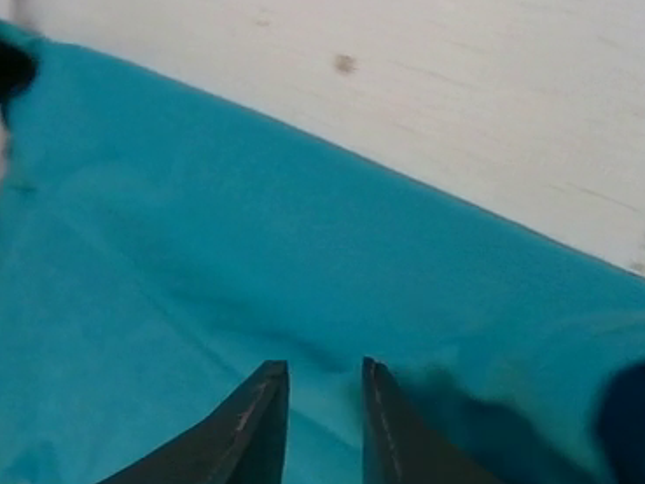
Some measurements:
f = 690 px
Q1. What distance is there between the spot at (502, 77) and the spot at (128, 278)? Answer in cm. Roughly is fine. Leave out the unit.
A1. 22

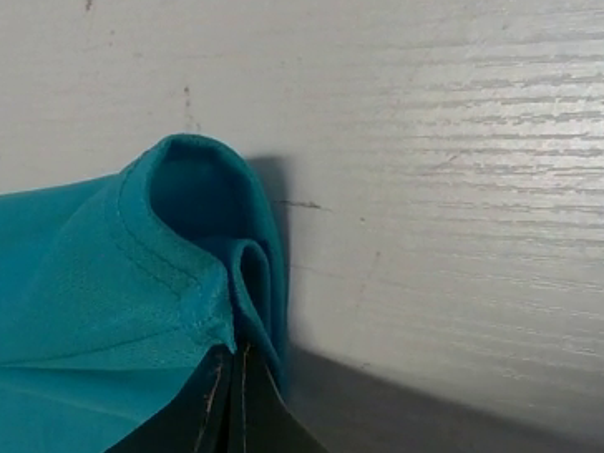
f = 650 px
Q2. What distance is there between the spot at (561, 327) and the spot at (196, 24)? Answer in cm. Roughly is fine. Leave out the unit.
A2. 11

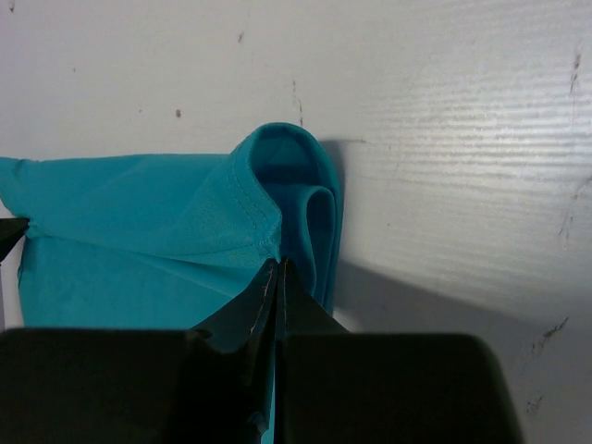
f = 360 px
Q3. What distance is there between the spot at (405, 252) and the spot at (262, 298)? Answer in cm. Roughly is fine. Leave out the unit.
A3. 7

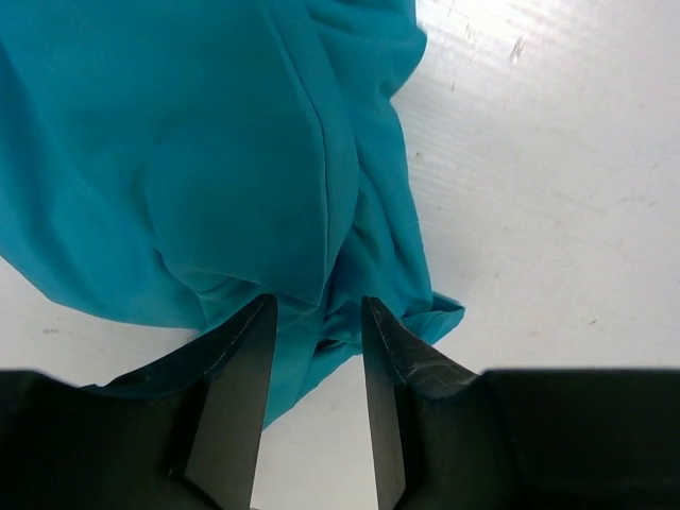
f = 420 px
Q4. What distance is there between the spot at (298, 175) and the spot at (341, 385)? Answer in cm. Roughly is fine. Leave out the unit.
A4. 16

